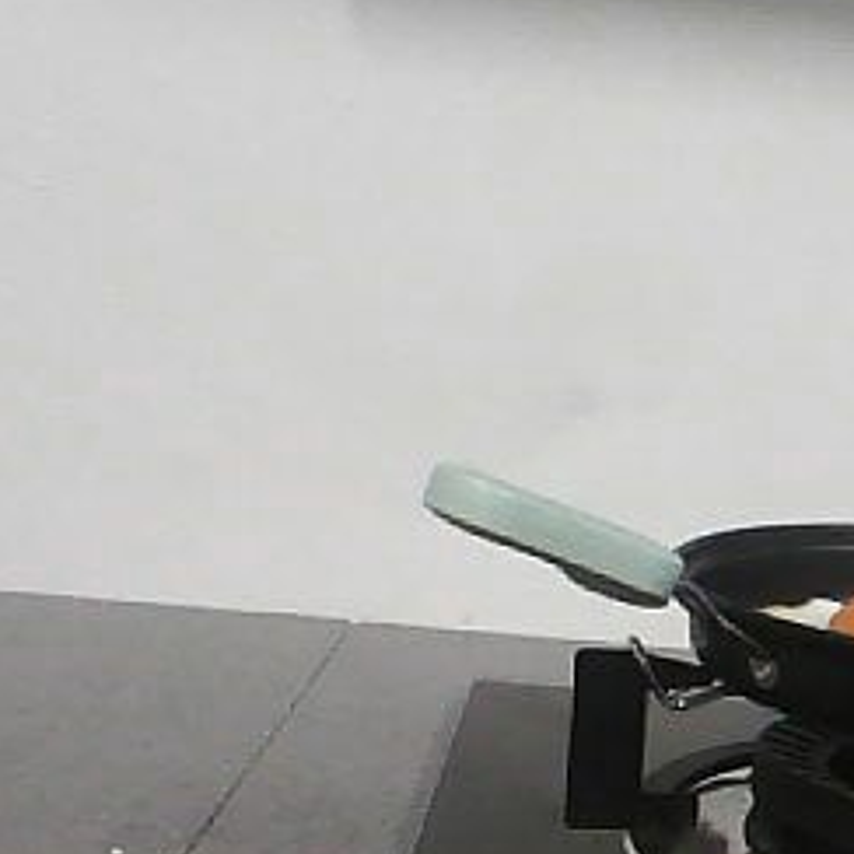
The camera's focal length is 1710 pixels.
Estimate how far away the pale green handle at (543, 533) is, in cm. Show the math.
True size ≈ 6.4 cm
Opposite edges: (425, 486), (678, 587)
Size in the image = √((678 - 425)² + (587 - 486)²) = 272 px
Depth = focal length · true size / size in the image = 1710 · 6.4 / 272 = 40.2 cm
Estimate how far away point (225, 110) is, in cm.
69.0
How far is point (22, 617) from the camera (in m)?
0.711
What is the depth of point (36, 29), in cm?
68.0
